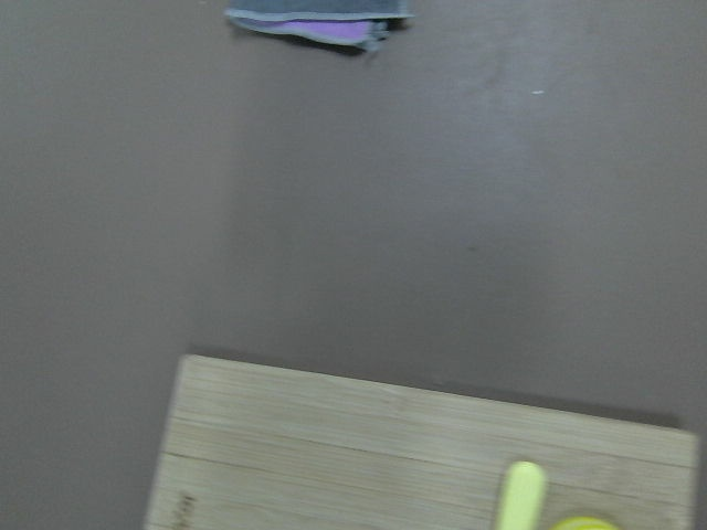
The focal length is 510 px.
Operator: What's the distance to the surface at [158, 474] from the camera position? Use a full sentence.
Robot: The camera depth at the surface at [158, 474] is 32.3 centimetres.
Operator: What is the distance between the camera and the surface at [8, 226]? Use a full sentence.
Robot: The estimated depth of the surface at [8, 226] from the camera is 38.0 centimetres.
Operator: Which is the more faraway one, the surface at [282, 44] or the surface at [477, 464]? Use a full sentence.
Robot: Comparing the surface at [477, 464] and the surface at [282, 44], the more distant object is the surface at [282, 44].
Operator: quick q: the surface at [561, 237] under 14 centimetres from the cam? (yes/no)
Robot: no
